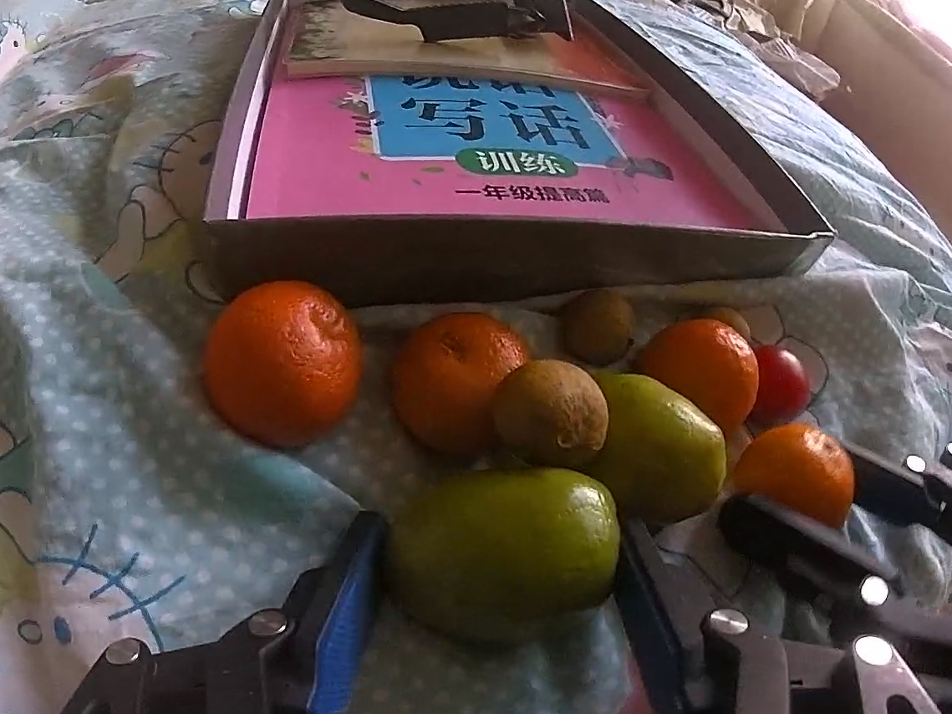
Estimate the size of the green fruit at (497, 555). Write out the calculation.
True size ≈ 4.8 cm
Edge pixels: (385, 555), (616, 555)
Apparent size = 616 - 385 = 231 px
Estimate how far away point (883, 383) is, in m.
0.180
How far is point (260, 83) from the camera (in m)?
0.188
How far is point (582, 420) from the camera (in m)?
0.108
